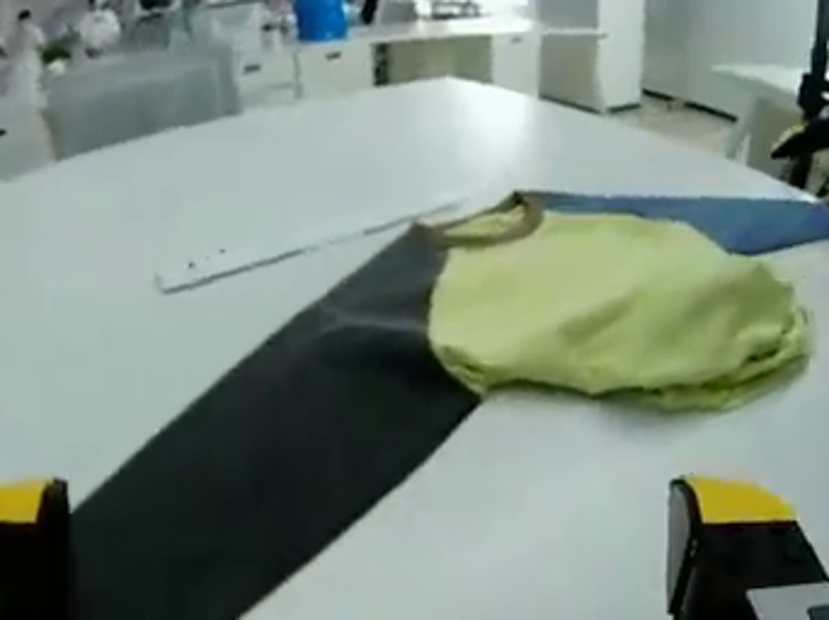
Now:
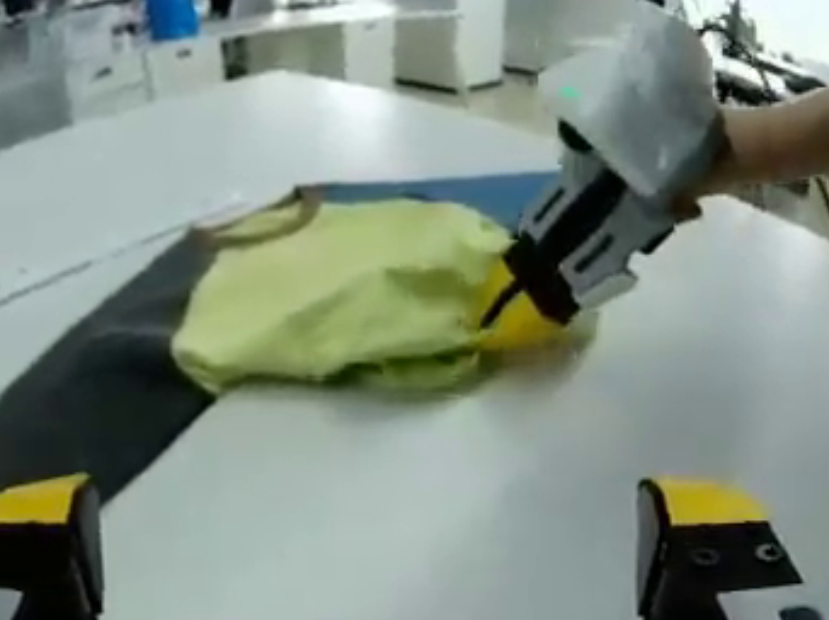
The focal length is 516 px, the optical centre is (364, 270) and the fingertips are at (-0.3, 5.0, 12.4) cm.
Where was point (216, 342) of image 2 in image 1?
[484, 343]
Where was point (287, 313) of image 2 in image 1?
[558, 321]
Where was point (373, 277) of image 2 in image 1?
[646, 293]
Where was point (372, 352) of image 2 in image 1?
[658, 371]
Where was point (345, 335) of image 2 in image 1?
[624, 350]
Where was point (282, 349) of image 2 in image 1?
[556, 358]
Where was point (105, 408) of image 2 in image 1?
[359, 400]
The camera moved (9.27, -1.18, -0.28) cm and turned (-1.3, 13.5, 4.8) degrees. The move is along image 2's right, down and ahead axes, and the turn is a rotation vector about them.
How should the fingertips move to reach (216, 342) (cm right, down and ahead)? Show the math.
In image 1: (484, 343)
Lens distortion: small
Corrected for the turn = (484, 343) rotated by (1.3, -13.5, -4.8) degrees = (365, 324)
Parallax in x = 365 − 216 = 149 px
Pixels from centre = 365 − 364 = 1 px
Depth = (focal length × move right − pixels from centre × move ahead) ÷ parallax = (516 × 9.27 − 1 × (-0.28)) ÷ 149 = (4783.32 − (-0.28)) ÷ 149 = 4783.6 ÷ 149 = 32.1 cm
Right of the camera ≈ -9.5 cm
Down from the camera ≈ 4.7 cm
Offset = (right, down, depth) − fingertips = (-9.5, 4.7, 32.1) − (-0.3, 5.0, 12.4) = (-9.2, -0.3, 19.7) cm
Between the fingers? no
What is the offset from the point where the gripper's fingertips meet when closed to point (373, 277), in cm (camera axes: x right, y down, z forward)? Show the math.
In image 1: (646, 293)
Lens distortion: too large to triangulate
Estimated depth ≈ 31.2 cm
Right of the camera = (x − centre x) × depth ÷ focal length = (373 − 364) × 31.2 ÷ 516 = 0.5 cm
Down from the camera = (y − centre y) × depth ÷ focal length = (277 − 270) × 31.2 ÷ 516 = 0.4 cm
Offset = (right, down, depth) − fingertips = (0.5, 0.4, 31.2) − (-0.3, 5.0, 12.4) = (0.8, -4.6, 18.8) cm
Between the fingers? no
